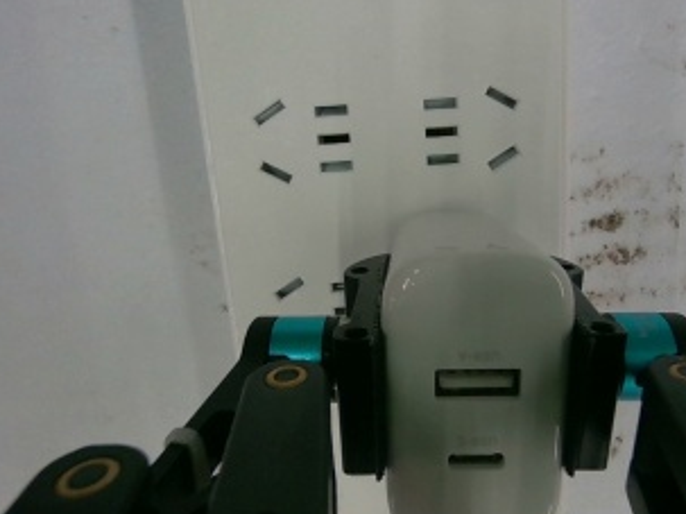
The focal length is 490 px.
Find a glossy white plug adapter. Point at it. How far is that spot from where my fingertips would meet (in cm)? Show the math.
Where the fingertips would meet: pixel (445, 295), depth ≈ 11.2 cm
Glossy white plug adapter: pixel (478, 297), depth ≈ 7.6 cm
Ahead = object depth - fingertip depth = 7.6 - 11.2 = -3.6 cm
Right of the fingertips ≈ 0.2 cm
Down from the fingertips ≈ -0.2 cm
Distance = √(ahead² + right² + down²) = √((-3.6)² + 0.2² + (-0.2)²) = 3.6 cm
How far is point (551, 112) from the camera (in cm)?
11.4
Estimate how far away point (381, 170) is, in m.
0.116
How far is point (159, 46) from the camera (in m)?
0.135
